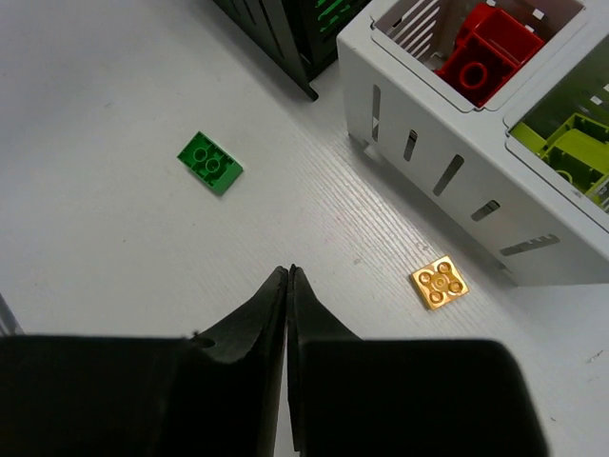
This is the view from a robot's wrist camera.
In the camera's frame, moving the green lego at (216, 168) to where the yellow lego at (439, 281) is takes 18.2 centimeters right, 9.5 centimeters down and 5.7 centimeters back.
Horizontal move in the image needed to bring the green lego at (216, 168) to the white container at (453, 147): right.
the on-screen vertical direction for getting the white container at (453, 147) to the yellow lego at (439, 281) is down
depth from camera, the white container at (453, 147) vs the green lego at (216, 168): closer
